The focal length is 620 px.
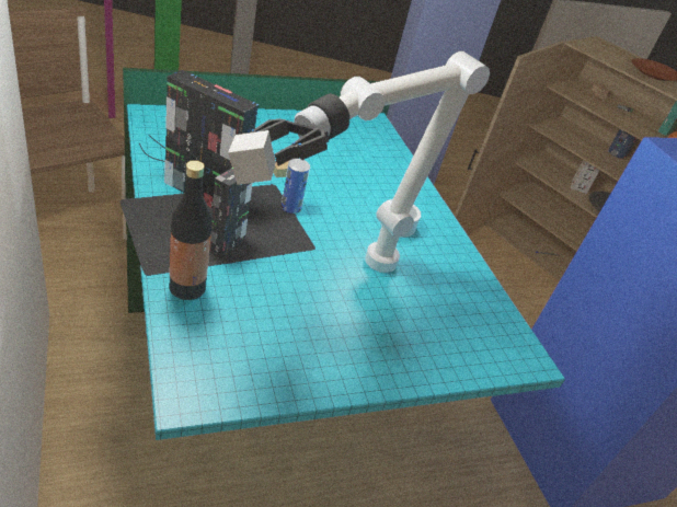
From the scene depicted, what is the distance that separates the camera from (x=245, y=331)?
122.0cm

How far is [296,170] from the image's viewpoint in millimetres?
1459

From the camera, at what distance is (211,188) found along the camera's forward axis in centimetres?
146.3

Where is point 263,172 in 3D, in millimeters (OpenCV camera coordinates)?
(-124, -134, 1014)

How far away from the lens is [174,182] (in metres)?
1.51

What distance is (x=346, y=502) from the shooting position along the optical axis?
1.95m

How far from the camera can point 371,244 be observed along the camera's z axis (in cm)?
145.7

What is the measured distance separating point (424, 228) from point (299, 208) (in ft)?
1.09

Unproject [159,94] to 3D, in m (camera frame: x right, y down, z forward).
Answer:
(-0.527, -0.468, 1.800)

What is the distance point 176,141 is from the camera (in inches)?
56.77

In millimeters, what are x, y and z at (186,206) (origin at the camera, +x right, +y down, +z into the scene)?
(-278, -86, 1122)

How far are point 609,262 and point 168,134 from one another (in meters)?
1.26

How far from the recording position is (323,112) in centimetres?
109.1

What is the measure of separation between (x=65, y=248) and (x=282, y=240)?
1475mm

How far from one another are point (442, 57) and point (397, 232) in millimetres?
1288

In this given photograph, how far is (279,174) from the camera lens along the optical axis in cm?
165.0

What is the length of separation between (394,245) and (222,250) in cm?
38.8

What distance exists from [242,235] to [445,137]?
0.50 metres
